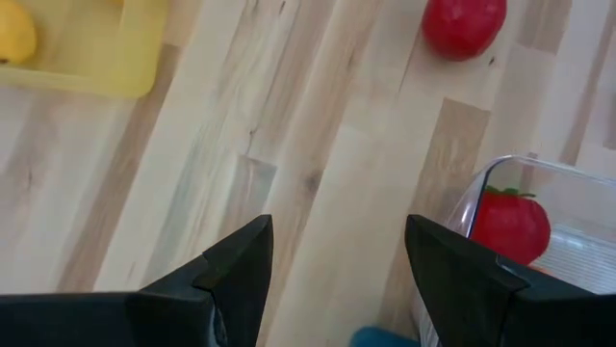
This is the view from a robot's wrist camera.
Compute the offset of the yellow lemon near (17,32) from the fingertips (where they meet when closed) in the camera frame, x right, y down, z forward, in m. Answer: -0.289, -0.157, 0.185
